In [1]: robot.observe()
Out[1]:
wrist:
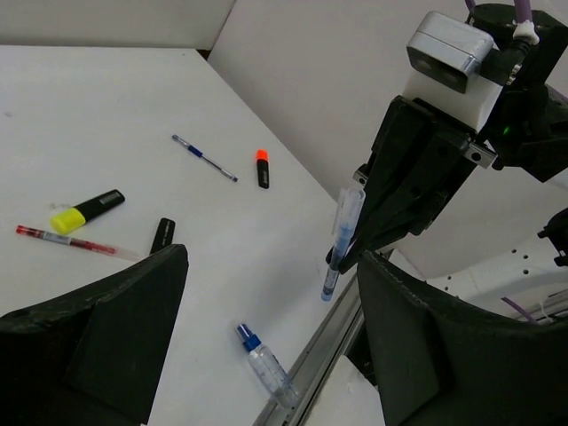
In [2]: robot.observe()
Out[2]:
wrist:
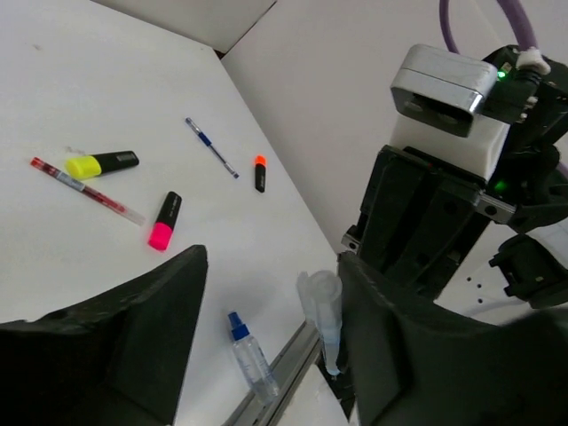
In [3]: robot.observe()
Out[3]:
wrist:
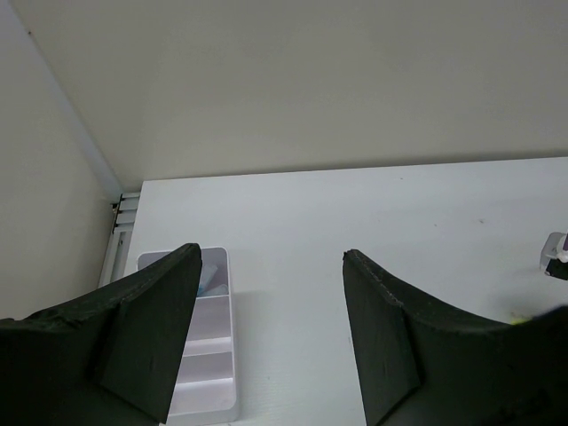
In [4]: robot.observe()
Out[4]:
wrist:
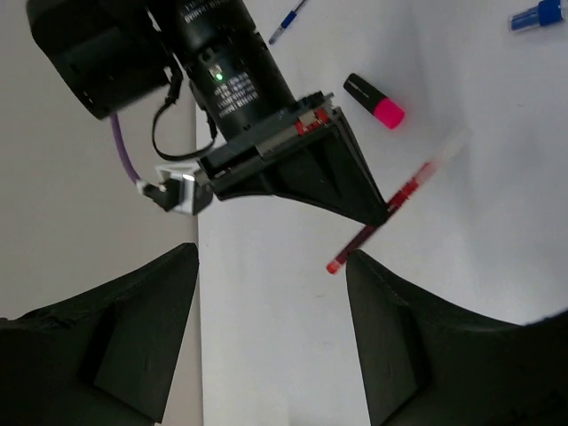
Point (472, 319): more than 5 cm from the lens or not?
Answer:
yes
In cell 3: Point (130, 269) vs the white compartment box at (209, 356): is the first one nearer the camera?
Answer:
no
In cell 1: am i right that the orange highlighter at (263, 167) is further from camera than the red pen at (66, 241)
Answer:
yes
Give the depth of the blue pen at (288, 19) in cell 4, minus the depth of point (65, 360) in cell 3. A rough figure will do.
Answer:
52 cm
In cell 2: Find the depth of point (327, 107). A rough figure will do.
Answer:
90 cm
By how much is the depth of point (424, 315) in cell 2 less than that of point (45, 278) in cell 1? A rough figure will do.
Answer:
33 cm
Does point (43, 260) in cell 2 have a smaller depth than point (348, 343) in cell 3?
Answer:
yes
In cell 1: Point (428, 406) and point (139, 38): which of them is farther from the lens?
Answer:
point (139, 38)
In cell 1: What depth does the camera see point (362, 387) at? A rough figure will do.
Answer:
58 cm
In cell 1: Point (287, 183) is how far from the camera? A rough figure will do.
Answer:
80 cm
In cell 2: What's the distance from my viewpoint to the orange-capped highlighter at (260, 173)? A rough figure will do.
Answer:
78 cm
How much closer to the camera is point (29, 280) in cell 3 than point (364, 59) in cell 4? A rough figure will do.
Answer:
8 cm
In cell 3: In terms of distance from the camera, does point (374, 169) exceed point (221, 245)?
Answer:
yes
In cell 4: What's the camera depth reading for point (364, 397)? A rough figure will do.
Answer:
44 cm
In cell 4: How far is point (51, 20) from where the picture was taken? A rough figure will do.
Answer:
18 cm
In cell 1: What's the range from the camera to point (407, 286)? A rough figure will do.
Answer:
10 cm
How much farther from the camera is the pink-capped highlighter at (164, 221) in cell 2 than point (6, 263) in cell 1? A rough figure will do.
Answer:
9 cm
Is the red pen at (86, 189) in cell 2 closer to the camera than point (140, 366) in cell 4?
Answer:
no
